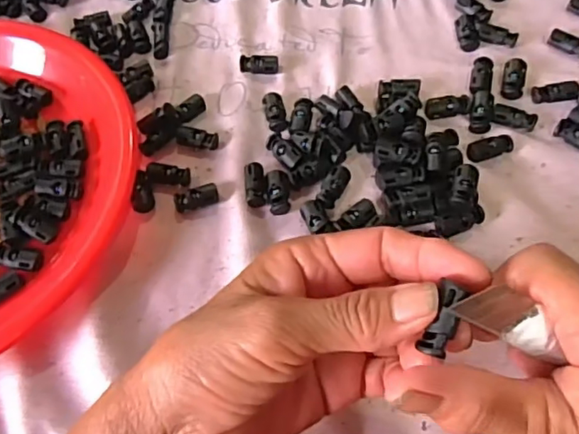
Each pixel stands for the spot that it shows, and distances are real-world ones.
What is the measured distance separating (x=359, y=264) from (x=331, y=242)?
1.5 centimetres

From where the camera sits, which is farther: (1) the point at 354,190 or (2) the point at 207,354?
(1) the point at 354,190

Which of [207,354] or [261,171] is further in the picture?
[261,171]

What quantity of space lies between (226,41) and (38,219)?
0.609 feet

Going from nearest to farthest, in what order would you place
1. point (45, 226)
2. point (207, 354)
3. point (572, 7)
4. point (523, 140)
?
point (207, 354), point (45, 226), point (523, 140), point (572, 7)

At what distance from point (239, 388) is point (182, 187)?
0.178 m

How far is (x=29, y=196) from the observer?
1.094ft

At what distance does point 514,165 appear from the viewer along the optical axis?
0.351m

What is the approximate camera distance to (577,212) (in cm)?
33.9

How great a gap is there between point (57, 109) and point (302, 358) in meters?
0.274

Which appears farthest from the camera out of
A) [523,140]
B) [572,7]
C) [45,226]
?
[572,7]

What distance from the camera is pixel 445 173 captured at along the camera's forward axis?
13.33 inches

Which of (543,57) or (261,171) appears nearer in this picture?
(261,171)

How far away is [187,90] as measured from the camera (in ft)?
1.252

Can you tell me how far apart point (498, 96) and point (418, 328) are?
0.751 ft

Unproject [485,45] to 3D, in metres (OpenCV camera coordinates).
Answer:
(0.139, -0.122, 0.399)

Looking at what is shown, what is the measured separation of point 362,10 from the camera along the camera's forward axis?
16.49 inches

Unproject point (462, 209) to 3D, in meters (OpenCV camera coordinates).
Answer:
(0.101, -0.004, 0.331)

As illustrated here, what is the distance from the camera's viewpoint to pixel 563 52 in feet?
1.279

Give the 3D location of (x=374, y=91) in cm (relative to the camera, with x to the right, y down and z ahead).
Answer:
(5.7, -8.6, 37.9)

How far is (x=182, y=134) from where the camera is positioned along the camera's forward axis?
0.359m

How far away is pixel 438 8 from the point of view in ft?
1.366
